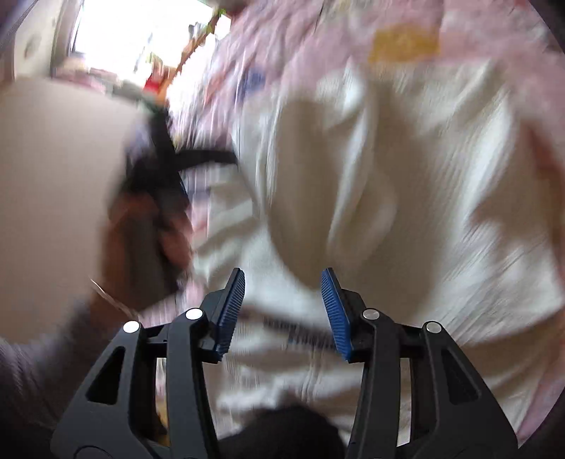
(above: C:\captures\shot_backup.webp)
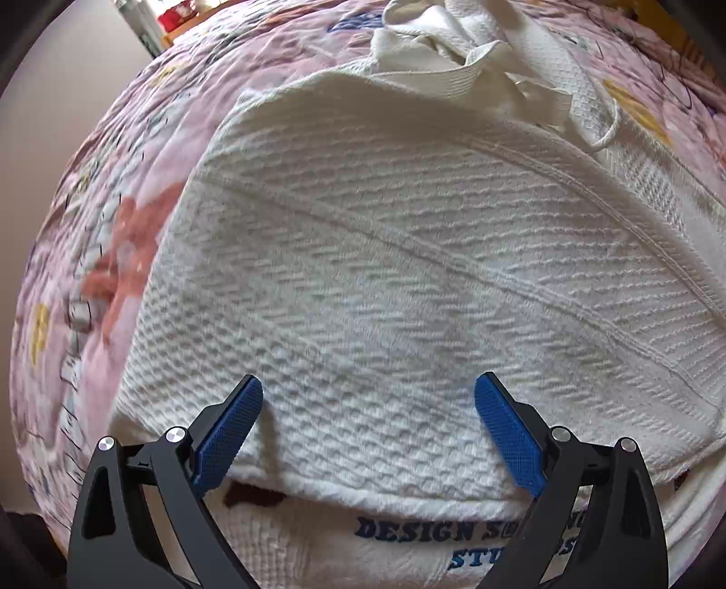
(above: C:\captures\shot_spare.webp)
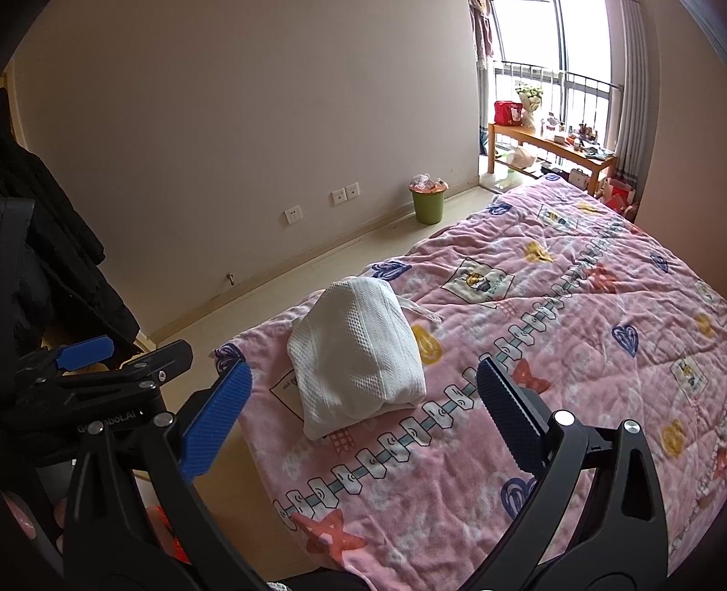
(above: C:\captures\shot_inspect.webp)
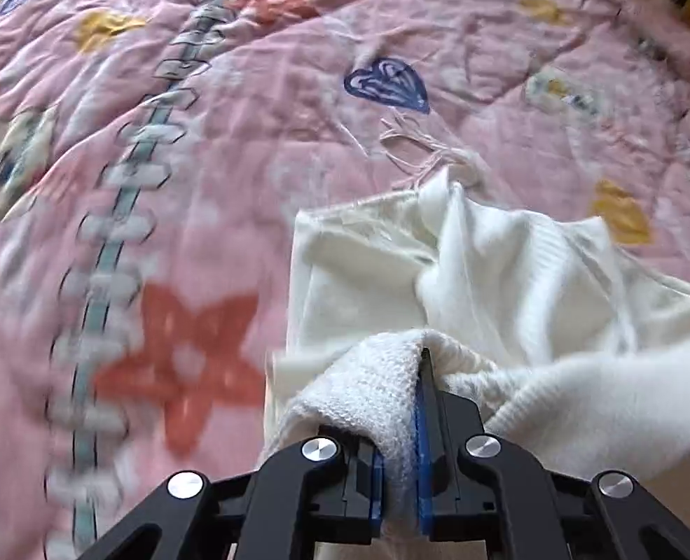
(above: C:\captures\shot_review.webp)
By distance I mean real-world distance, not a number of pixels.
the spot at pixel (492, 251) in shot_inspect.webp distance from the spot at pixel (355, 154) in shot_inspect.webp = 102.7cm
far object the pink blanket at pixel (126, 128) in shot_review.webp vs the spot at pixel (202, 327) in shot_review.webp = The pink blanket at pixel (126, 128) in shot_review.webp
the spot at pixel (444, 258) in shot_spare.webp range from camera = 12.6cm
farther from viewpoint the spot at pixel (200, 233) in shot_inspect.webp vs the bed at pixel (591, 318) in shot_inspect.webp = The spot at pixel (200, 233) in shot_inspect.webp
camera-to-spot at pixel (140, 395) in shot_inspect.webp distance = 8.0cm
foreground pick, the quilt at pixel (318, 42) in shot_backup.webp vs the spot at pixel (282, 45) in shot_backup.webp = The quilt at pixel (318, 42) in shot_backup.webp
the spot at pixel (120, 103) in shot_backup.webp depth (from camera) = 139.4cm
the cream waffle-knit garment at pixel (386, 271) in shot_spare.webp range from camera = 12.8cm
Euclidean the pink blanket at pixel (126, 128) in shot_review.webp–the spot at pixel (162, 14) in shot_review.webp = 23.7cm
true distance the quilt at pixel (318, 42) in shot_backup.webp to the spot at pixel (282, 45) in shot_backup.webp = 12.0cm
